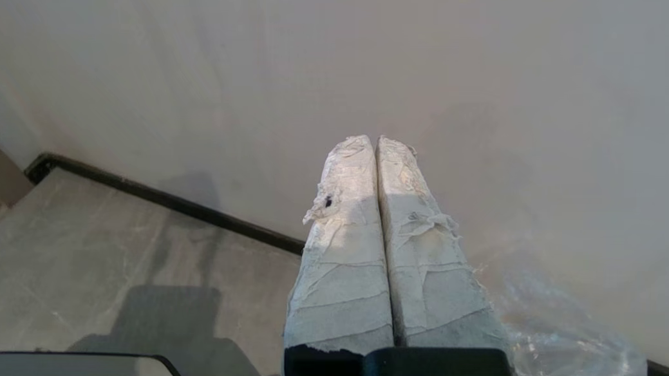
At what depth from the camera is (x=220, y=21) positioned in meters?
0.50

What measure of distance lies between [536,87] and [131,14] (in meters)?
0.51

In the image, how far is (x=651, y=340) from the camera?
672 millimetres

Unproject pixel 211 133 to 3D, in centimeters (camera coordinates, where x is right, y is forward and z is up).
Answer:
(-20.4, 68.6, 9.1)

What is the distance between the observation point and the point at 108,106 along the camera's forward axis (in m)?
0.74

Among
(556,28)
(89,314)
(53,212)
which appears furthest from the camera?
(53,212)

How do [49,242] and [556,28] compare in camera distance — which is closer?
[556,28]

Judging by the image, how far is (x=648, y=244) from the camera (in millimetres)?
518

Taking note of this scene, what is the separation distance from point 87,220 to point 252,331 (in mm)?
473

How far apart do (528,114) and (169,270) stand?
735 millimetres

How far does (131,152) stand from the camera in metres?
0.84

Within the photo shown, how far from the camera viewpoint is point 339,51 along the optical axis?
1.539 feet

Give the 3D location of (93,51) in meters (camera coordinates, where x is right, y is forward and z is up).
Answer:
(-0.379, 0.642, 0.214)

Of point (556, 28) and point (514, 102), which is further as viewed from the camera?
point (514, 102)

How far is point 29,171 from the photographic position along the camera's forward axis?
38.26 inches

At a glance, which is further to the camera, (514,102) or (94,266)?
(94,266)

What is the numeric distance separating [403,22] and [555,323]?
392 millimetres

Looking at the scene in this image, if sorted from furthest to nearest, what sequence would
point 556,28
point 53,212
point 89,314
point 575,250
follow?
point 53,212
point 89,314
point 575,250
point 556,28

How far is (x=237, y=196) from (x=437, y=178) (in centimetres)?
41.5

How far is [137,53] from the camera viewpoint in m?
0.60

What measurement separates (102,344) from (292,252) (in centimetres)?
38.9

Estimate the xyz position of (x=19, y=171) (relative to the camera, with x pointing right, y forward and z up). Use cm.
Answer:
(-72.1, 94.3, 3.8)

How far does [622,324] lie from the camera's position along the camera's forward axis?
0.67 m
